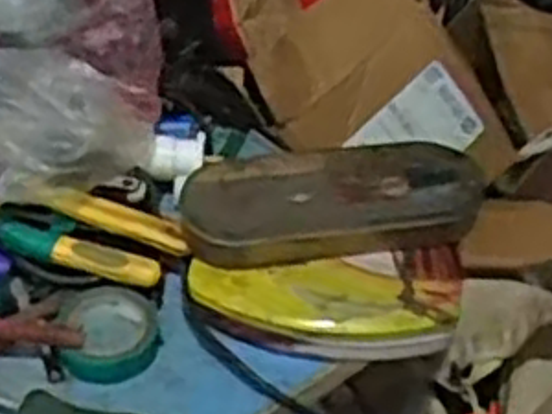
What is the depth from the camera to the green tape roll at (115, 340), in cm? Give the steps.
Edge pixels: (58, 317), (158, 317)
Actual size across the view ~ 6.0 cm
Size in the image = 158 - 58 = 100 px
Focal length ~ 1120 px
Depth = focal length * actual size / size in the image = 1120 * 6.0 / 100 = 67.2 cm
